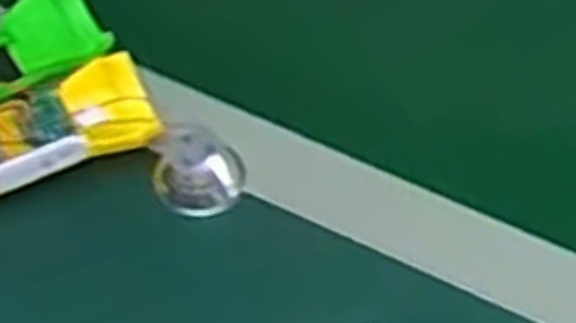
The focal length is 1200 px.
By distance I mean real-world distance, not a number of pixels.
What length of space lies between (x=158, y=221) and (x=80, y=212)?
0.128 feet

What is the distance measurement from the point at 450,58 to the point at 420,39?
0.03 meters

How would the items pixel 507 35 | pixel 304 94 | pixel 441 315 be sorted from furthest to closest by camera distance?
1. pixel 304 94
2. pixel 507 35
3. pixel 441 315

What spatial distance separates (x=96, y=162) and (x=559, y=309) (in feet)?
0.77

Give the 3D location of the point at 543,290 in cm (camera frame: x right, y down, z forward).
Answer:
(12.3, 6.2, 57.1)

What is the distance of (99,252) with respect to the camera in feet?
1.93

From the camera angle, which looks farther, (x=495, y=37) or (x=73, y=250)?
(x=495, y=37)

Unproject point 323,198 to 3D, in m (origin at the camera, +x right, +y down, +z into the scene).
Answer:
(0.018, 0.019, 0.618)

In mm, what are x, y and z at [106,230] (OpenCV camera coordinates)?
(-89, 34, 591)

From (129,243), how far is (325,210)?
0.10m

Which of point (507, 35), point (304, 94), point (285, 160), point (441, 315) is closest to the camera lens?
point (441, 315)

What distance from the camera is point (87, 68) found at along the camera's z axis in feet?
1.97

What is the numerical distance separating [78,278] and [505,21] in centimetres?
42.6

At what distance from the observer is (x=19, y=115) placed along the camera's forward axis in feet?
1.96

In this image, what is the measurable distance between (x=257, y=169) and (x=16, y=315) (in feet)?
0.46

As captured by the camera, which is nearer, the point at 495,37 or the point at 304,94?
the point at 495,37

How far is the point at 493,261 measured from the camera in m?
0.58

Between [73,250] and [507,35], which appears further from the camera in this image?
[507,35]

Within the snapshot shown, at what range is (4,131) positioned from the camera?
595mm

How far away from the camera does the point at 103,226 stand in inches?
23.27

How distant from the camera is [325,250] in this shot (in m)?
0.57

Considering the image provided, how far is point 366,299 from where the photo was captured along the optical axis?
0.56 metres

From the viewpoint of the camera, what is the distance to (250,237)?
583 mm
